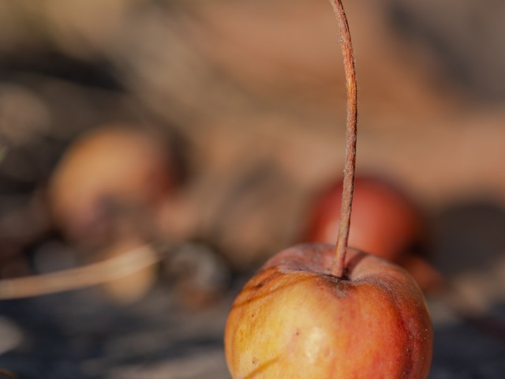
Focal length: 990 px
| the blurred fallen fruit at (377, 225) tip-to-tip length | 0.023 m |
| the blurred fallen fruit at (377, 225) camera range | 0.155 m |
